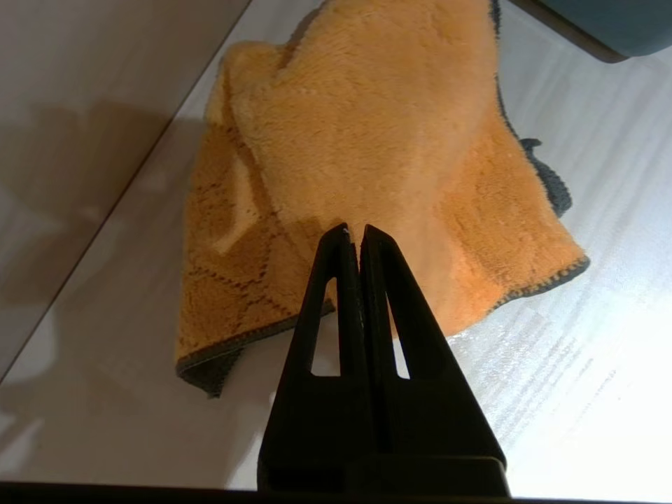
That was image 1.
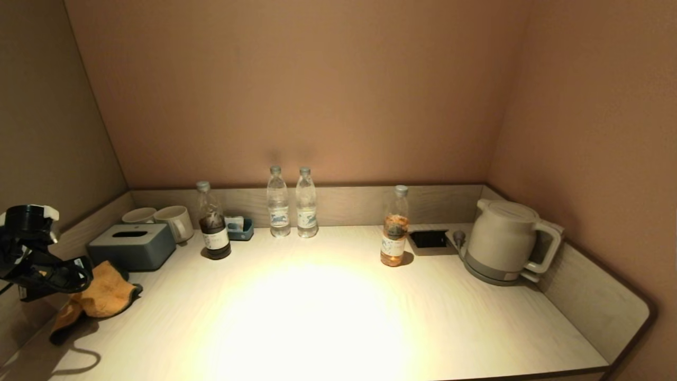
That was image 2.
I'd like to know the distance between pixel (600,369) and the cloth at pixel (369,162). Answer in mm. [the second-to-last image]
About 164 mm
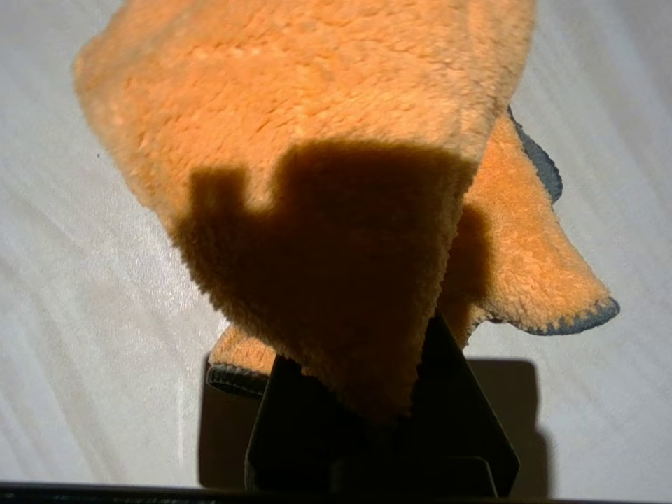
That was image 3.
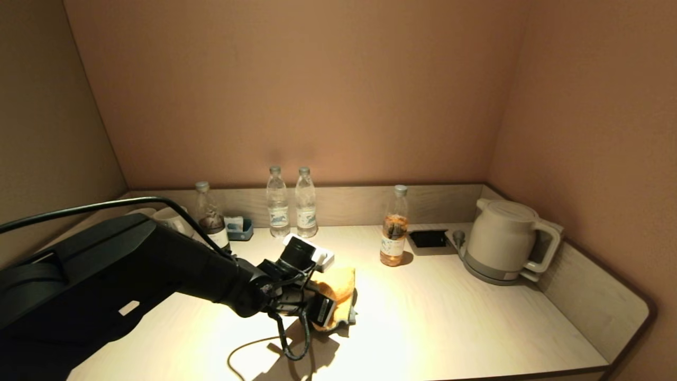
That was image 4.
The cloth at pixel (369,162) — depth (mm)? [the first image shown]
About 146 mm
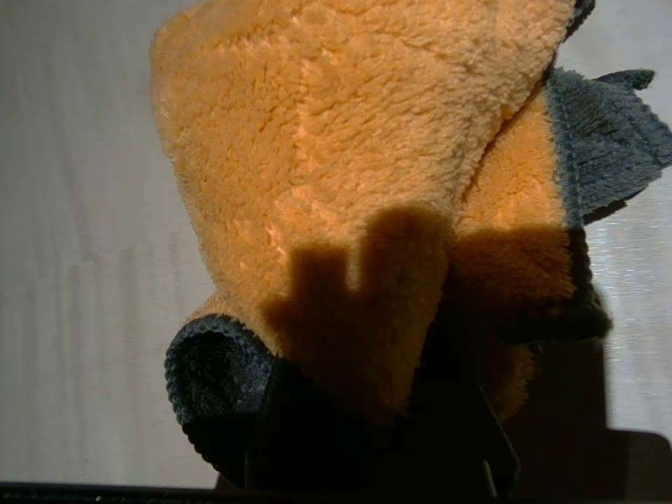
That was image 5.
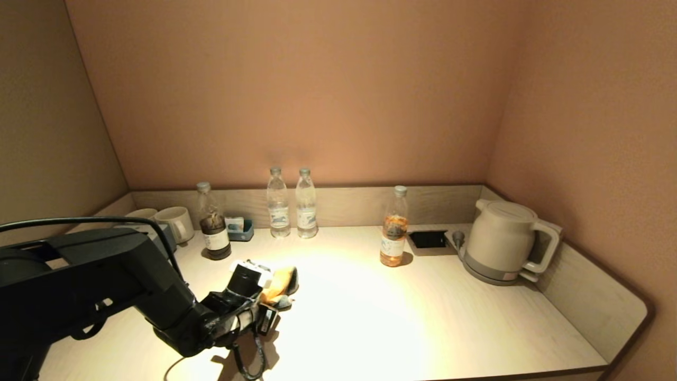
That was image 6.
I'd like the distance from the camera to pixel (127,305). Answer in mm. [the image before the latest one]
About 152 mm
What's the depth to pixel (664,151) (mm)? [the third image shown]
About 179 mm
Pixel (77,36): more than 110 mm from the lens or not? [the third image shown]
Yes
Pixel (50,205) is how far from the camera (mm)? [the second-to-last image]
About 166 mm
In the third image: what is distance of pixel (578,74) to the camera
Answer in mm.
About 178 mm
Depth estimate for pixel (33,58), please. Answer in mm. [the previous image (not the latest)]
About 177 mm
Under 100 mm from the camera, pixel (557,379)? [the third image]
No
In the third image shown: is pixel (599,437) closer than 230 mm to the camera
Yes
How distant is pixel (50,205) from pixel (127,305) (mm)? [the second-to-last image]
About 53 mm
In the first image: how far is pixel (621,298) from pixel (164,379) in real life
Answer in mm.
About 221 mm
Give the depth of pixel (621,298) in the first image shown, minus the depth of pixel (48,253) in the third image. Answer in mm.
60 mm
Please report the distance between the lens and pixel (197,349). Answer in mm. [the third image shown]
About 166 mm
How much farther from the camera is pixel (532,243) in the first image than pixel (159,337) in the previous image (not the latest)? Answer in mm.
27 mm
